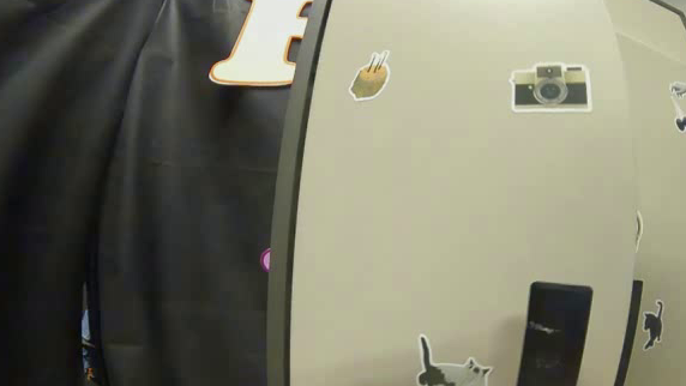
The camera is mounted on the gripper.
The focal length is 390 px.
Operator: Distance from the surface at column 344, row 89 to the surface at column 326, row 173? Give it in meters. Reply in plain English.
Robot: As the crow flies, the surface at column 326, row 173 to the surface at column 344, row 89 is 0.083 m.
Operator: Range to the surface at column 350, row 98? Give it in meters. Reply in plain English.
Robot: From the viewpoint of this photo, the surface at column 350, row 98 is 0.307 m away.
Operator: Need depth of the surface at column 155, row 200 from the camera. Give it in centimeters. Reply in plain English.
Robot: From where the picture was taken, the surface at column 155, row 200 is about 67.2 cm away.
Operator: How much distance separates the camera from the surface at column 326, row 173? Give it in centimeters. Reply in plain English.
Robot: From where the picture was taken, the surface at column 326, row 173 is about 30.5 cm away.
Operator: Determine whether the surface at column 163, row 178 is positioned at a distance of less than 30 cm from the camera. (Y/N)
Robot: N
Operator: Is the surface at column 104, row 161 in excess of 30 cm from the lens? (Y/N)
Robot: Y
